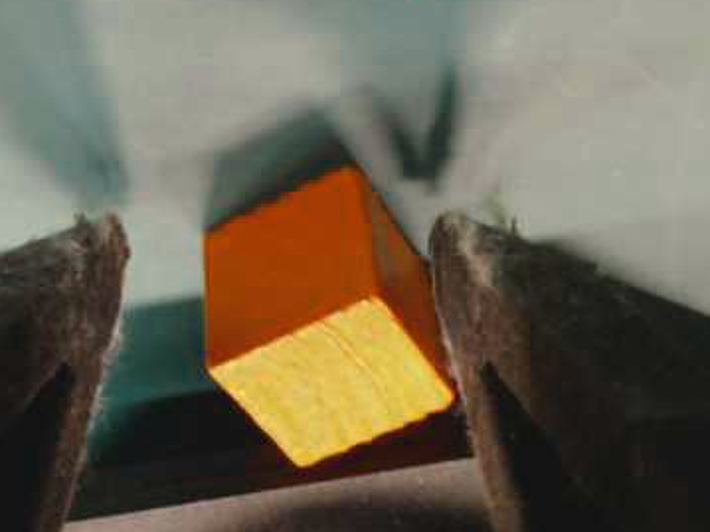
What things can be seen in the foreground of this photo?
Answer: An orange and yellow block, two dark gripper fingers
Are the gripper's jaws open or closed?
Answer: Open
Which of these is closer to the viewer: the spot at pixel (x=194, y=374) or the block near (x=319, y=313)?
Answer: the block near (x=319, y=313)
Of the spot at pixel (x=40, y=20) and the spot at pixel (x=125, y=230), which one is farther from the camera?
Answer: the spot at pixel (x=125, y=230)
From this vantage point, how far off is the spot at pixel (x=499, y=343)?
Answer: 14 cm
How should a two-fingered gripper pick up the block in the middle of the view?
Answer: Centre it between the two fingers and close gently on its opposite sides.
